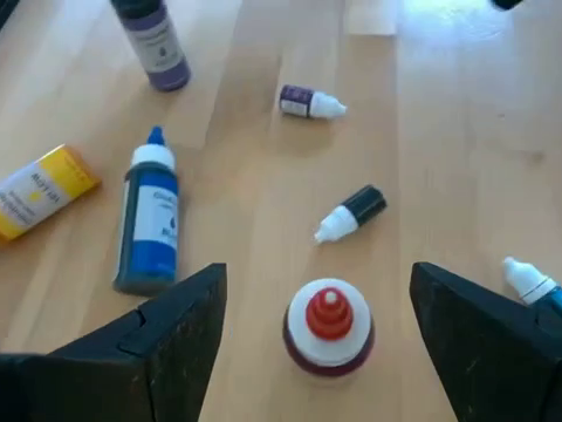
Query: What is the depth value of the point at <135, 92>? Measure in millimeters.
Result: About 320 millimeters from the camera.
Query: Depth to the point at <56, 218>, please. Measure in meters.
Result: Approximately 0.266 meters.
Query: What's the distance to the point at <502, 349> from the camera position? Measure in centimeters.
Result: The point at <502, 349> sits about 6.8 centimeters away.
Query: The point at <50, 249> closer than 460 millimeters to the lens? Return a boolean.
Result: true
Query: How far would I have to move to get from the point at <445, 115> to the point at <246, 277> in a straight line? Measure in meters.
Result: About 0.187 meters apart.
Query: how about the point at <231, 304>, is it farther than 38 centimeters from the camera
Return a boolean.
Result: false
